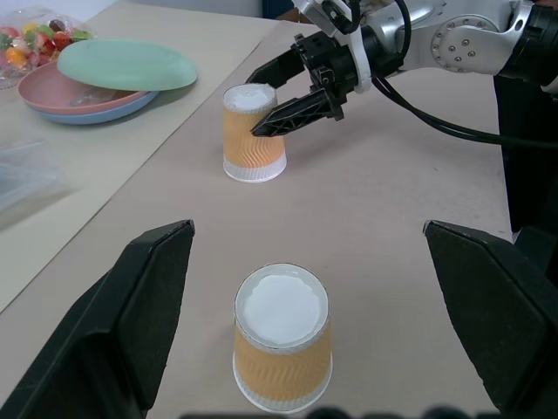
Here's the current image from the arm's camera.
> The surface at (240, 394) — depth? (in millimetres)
Estimated at 223 mm.
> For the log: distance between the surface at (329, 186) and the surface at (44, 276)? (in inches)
10.9 in or so.
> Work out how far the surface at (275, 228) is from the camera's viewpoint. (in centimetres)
That's 32.5 cm.
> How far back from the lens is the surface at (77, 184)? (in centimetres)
Maybe 37.2 cm.
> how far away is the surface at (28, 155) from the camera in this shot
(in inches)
16.0 in.
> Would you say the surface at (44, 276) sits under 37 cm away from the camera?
Yes.
